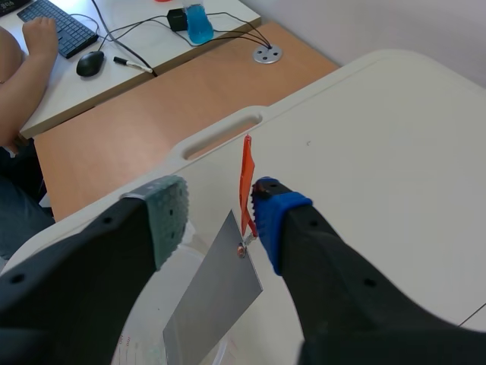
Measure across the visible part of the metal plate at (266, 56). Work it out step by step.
Actual size ≈ 7.4 cm
Opposite edges: (253, 53), (282, 53)
Size in pixels = 282 − 253 = 29 px
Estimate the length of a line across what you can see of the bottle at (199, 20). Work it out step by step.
Actual size ≈ 5.6 cm
Opposite edges: (187, 22), (208, 19)
Size in pixels = √((208 − 187)² + (22 − 19)²) = 21 px
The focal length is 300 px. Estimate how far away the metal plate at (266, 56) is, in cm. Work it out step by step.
Distance from the camera = focal length × actual size / size in pixels = 300 × 7.4 / 29 = 76.6 cm
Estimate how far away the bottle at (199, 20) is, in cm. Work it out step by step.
Distance from the camera = focal length × actual size / size in pixels = 300 × 5.6 / 21 = 80.0 cm
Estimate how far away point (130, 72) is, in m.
0.770
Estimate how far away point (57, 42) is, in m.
0.795
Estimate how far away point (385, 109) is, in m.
0.327
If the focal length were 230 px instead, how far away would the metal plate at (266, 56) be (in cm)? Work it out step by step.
Distance from the camera = focal length × actual size / size in pixels = 230 × 7.4 / 29 = 58.7 cm
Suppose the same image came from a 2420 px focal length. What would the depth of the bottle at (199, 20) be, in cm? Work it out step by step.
Distance from the camera = focal length × actual size / size in pixels = 2420 × 5.6 / 21 = 645.3 cm
